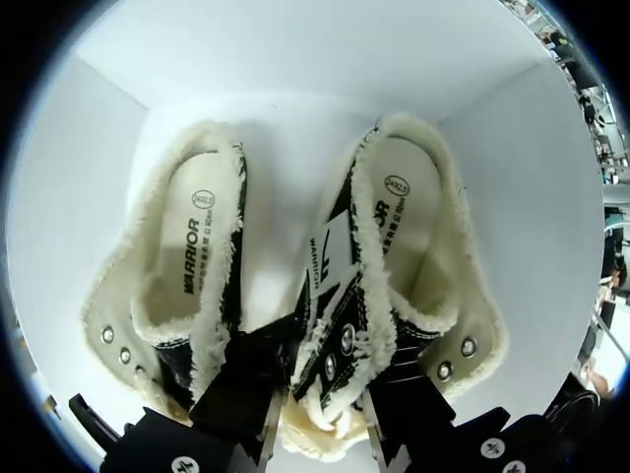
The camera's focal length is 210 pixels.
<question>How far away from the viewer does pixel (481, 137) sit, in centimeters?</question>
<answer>Close to 10.0 cm.</answer>
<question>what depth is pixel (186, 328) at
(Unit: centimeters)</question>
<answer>It's roughly 6.7 cm from the lens.</answer>
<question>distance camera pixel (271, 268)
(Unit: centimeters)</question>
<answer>About 14.3 cm.</answer>
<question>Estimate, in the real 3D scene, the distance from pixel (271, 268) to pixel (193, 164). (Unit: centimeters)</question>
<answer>It's about 8.8 cm.</answer>
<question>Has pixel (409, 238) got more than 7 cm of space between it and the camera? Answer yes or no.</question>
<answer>yes</answer>
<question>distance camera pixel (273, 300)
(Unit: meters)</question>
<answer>Depth: 0.145 m.</answer>
